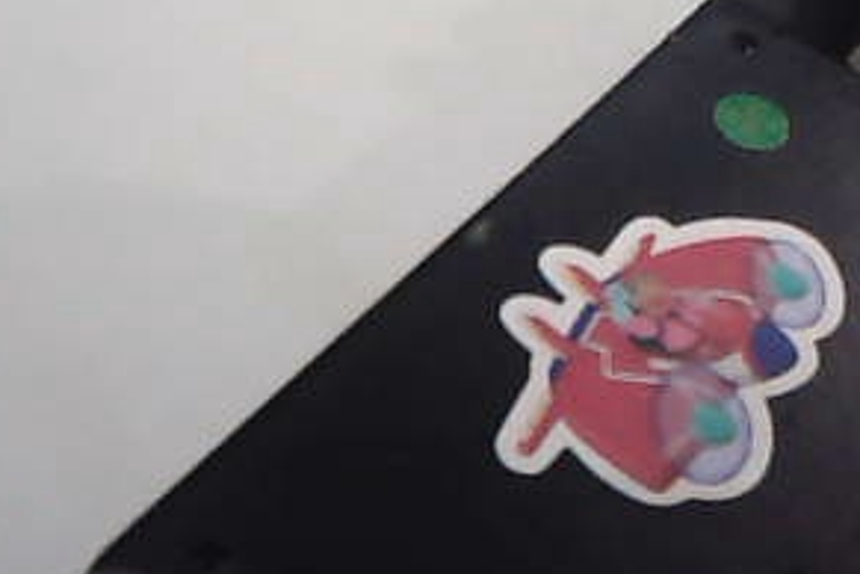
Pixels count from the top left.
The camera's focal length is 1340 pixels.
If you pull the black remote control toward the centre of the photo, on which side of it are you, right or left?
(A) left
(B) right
A
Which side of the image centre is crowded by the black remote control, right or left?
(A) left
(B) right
B
